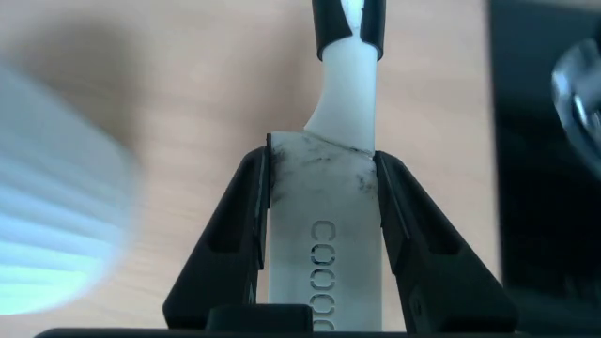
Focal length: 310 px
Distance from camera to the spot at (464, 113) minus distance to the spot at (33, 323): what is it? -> approx. 11.5 cm
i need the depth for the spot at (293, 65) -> approx. 39.1 cm
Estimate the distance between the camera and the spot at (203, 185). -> approx. 31.3 cm
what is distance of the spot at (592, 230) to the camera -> approx. 31.2 cm
